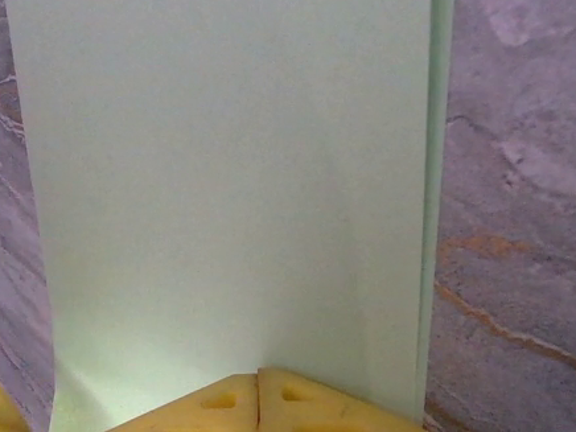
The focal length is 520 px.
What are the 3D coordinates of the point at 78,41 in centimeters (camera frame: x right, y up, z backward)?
(-4.4, 3.7, -10.5)

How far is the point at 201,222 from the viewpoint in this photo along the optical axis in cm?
9.6

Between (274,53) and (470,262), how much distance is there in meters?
0.042

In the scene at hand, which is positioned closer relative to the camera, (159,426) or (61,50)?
(159,426)

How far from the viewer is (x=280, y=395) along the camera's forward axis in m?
0.081

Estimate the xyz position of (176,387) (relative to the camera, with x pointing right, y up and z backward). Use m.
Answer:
(-0.024, -0.037, -0.111)

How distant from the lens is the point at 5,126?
0.130 m

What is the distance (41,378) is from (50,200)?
2.29 inches

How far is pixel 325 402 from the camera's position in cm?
7.9

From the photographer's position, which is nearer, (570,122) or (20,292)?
(570,122)

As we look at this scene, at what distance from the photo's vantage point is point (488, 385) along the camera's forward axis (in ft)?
0.236

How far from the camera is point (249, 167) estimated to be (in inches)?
3.41

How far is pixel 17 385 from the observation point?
15.8 cm

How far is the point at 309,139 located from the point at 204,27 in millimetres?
27

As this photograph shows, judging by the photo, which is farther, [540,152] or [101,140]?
[101,140]

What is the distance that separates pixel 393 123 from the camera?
0.071 meters

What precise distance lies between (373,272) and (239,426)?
0.029 meters
